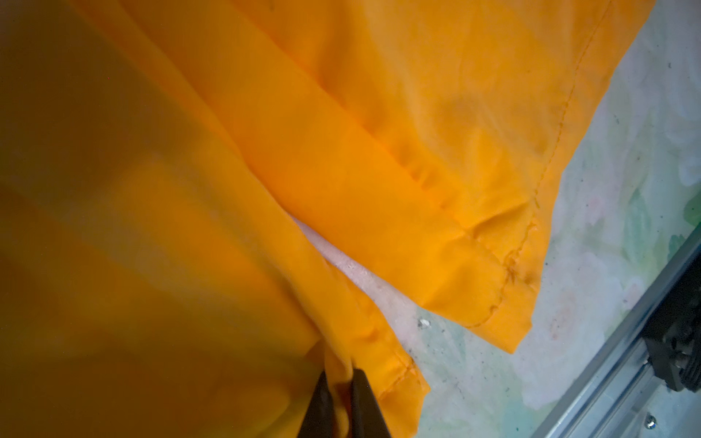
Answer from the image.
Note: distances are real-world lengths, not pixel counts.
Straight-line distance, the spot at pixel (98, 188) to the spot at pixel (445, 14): 0.129 m.
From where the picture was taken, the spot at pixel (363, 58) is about 0.084 m away.
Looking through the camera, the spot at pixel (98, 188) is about 0.070 m away.
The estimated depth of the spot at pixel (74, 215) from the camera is 0.070 m.
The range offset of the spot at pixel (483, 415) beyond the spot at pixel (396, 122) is 0.050 m.
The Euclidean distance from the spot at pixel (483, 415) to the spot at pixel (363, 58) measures 0.179 m.
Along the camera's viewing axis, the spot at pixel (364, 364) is 0.101 m out.
